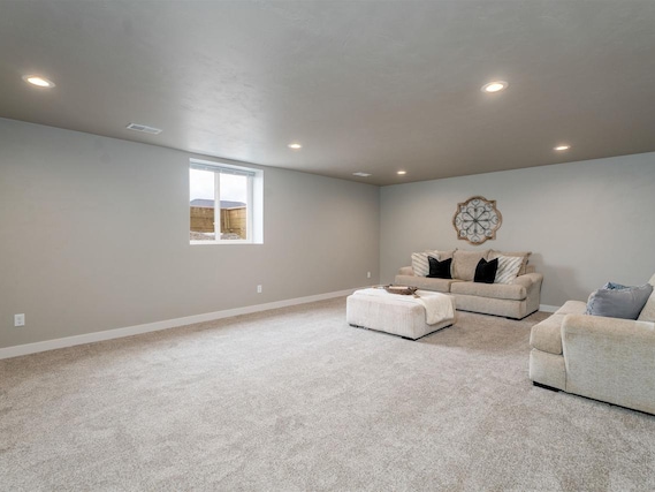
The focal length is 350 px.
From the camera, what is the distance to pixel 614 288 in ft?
10.3

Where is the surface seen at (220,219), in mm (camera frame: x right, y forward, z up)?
(-1599, 5302, 396)

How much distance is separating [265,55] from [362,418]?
2.38m

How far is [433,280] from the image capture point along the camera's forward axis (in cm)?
574

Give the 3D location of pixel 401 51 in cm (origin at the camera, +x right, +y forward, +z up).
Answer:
(45, 212, 118)

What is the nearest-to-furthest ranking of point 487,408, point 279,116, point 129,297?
point 487,408 → point 279,116 → point 129,297

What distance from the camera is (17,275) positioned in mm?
3576

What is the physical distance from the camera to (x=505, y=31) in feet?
6.23

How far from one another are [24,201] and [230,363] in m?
2.65

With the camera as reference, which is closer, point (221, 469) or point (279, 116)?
point (221, 469)

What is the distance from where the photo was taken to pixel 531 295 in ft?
16.7

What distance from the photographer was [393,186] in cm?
749

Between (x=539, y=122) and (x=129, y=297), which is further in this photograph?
(x=129, y=297)

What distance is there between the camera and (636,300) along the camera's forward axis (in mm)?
2500

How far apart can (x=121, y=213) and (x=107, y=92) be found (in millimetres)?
1762

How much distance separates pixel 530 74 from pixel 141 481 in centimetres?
333

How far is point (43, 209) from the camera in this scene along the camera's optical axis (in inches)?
146

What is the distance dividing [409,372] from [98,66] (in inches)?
128

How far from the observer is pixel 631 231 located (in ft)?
15.5

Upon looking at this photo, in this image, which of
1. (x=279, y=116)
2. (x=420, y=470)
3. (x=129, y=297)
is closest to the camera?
(x=420, y=470)

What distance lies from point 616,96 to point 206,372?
4.06 meters

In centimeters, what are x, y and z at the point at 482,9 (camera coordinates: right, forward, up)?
(77, 172, 117)

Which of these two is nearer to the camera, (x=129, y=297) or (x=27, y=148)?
(x=27, y=148)
